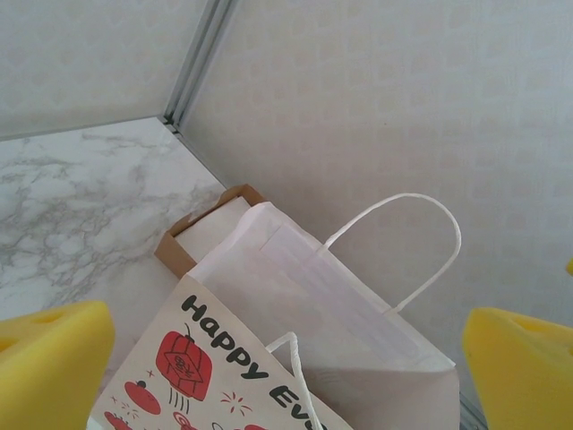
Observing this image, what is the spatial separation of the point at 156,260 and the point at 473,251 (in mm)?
498

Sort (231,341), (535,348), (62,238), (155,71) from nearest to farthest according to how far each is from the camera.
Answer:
(535,348), (231,341), (62,238), (155,71)

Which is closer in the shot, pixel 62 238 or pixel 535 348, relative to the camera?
pixel 535 348

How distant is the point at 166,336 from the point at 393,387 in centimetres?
21.3

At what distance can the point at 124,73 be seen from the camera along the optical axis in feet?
1.993

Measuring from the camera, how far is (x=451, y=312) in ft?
2.042

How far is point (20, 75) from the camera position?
0.473m

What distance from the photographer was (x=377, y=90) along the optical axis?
56.2cm

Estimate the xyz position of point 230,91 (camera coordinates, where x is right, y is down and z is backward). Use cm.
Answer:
(-11.0, -24.5, -70.4)

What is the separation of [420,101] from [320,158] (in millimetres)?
197

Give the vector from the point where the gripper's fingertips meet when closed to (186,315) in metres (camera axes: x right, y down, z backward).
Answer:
(-0.063, 0.034, -0.124)

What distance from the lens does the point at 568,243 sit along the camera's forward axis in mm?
499

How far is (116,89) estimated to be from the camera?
0.620 m

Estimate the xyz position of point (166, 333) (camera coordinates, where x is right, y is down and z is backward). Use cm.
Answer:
(-8.0, 8.1, -23.5)

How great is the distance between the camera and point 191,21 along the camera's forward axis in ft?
2.072

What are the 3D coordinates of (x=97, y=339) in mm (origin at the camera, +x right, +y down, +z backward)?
(-48, 32, -88)

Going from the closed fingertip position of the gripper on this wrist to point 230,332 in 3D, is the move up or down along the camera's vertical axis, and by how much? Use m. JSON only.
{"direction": "down", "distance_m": 0.041}

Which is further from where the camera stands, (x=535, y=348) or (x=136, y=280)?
(x=136, y=280)

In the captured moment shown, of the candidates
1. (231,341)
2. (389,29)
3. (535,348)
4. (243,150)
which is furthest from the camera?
(243,150)

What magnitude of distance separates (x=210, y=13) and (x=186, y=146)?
0.839ft

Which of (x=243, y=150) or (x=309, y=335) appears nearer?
(x=309, y=335)

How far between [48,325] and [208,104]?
72.4 cm

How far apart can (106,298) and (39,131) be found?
0.309 meters

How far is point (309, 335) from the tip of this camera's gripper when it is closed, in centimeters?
25.8

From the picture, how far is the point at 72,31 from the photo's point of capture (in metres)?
0.482

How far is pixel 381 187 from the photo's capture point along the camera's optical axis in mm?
613

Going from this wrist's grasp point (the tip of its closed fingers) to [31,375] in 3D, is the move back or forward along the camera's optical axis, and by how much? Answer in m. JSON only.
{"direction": "back", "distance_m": 0.029}
